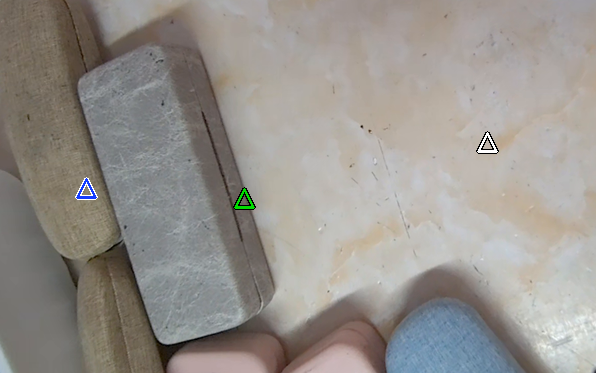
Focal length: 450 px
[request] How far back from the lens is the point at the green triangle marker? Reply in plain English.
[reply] 0.300 m from the camera.
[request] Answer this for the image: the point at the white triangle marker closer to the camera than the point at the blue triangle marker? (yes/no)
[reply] yes
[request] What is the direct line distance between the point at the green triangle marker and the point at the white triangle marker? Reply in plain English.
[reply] They're about 0.155 m apart.
